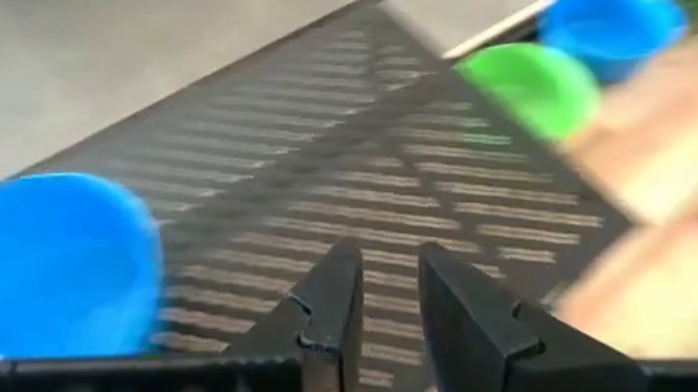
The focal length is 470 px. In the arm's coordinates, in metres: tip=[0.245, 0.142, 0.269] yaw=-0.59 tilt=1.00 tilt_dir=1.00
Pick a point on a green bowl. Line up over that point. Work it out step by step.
Green bowl: at (532, 79)
Where the gripper would land: (382, 385)
Error right in the image ≈ 0.161 m
Error up in the image ≈ 0.309 m
Image right, in the arm's axes = (cos(yaw), sin(yaw)) = (cos(-0.59), sin(-0.59)) = (0.831, -0.556)
Image up, in the arm's axes = (-sin(yaw), cos(yaw)) = (0.556, 0.831)
Move = error right × image right + error up × image up = 0.161 × (0.831, -0.556) + 0.309 × (0.556, 0.831) = (0.306, 0.167) m
Target = tip + move = (0.245, 0.142) + (0.306, 0.167) = (0.551, 0.309) m
Length of the move = √(0.306² + 0.167²) = 0.349 m
Lined up before the move (within 0.02 m)? 0.349 ≥ 0.02, so no
